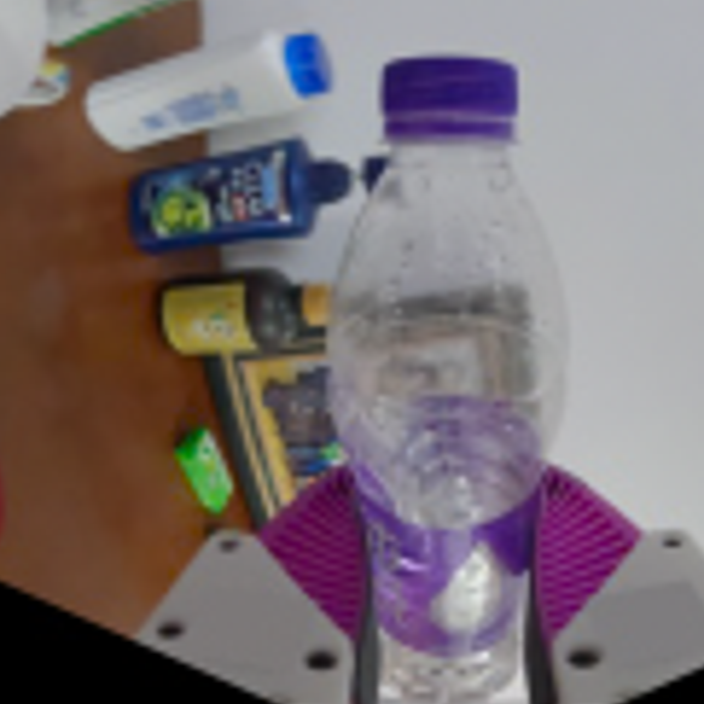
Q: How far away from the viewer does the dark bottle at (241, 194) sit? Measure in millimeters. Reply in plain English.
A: Close to 375 mm.
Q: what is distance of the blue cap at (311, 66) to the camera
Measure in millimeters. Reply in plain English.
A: Its depth is about 312 mm.
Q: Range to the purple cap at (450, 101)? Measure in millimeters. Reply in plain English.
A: Its depth is about 87 mm.
